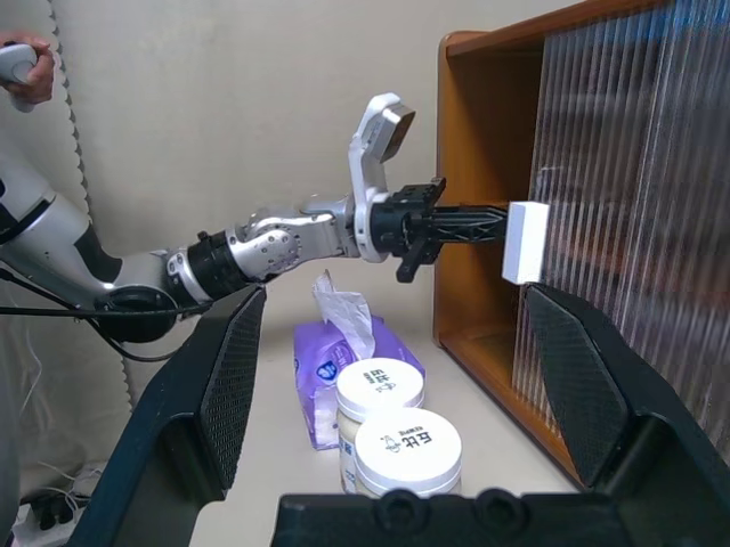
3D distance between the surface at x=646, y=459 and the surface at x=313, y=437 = 30.0 cm.
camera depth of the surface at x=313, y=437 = 34.1 cm.
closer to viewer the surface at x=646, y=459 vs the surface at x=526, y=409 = The surface at x=646, y=459.
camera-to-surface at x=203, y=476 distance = 7.4 cm.
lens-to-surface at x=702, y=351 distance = 21.0 cm.
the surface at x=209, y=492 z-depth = 7.6 cm.
